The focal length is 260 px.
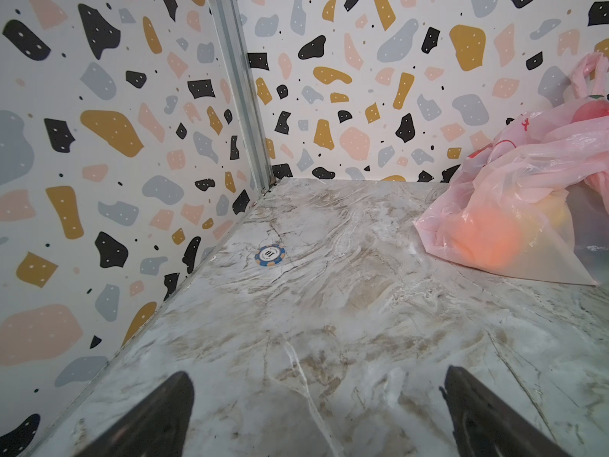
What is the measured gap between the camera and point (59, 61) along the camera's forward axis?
0.261 meters

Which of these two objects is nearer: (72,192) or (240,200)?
(72,192)

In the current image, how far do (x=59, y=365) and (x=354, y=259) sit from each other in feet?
1.058

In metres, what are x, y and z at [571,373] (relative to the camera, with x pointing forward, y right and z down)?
(0.176, 0.201, 0.102)

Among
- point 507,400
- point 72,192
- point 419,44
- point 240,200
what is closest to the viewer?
point 507,400

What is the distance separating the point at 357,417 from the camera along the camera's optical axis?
0.583 ft

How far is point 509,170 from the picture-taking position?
23.8 centimetres

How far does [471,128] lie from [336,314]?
1.230ft

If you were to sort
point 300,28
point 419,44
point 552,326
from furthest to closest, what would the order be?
point 300,28 > point 419,44 > point 552,326

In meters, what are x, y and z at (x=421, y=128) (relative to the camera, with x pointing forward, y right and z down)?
(0.439, 0.203, -0.160)

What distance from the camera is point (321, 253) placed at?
0.333 m

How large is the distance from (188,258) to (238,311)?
0.179m

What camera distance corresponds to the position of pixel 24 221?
0.241 meters

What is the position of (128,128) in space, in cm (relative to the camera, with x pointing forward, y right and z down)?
(32.1, -20.6, -10.9)

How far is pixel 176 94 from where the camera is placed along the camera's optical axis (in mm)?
380

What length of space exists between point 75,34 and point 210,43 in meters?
0.204

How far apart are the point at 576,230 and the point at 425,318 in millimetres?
168

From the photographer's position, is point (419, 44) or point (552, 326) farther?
point (419, 44)

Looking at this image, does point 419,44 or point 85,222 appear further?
point 419,44

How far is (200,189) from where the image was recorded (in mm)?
429

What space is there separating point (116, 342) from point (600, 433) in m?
0.443

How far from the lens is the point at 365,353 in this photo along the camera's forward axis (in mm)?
215

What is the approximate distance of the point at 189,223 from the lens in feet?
1.350
